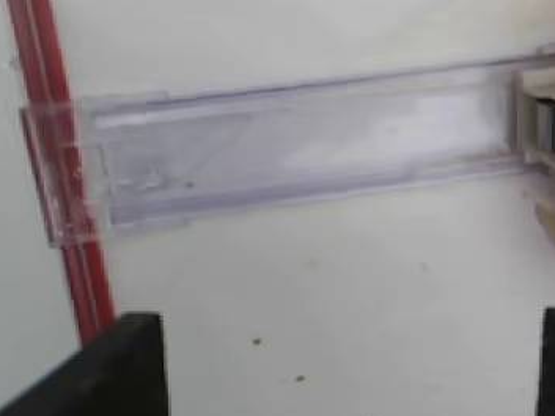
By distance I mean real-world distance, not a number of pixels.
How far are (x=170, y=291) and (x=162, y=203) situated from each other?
0.089 feet

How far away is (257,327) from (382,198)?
55 mm

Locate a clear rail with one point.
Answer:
[318, 137]

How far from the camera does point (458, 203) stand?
8.90 inches

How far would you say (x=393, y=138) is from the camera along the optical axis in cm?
21.9

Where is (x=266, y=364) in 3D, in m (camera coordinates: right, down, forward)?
(-0.003, 0.048, 0.240)

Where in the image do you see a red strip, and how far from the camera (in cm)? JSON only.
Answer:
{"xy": [41, 178], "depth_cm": 22.0}

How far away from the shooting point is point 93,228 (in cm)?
22.5

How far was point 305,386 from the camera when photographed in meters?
0.243

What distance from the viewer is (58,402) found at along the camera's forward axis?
0.301 feet

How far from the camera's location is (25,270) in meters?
0.228

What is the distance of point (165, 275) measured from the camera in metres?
0.230

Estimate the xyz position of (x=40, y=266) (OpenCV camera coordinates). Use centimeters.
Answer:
(-6.7, 1.6, 22.8)

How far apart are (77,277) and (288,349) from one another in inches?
2.59

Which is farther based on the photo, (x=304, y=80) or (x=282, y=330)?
(x=282, y=330)

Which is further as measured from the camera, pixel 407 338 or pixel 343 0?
pixel 407 338

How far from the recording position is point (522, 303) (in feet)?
0.778
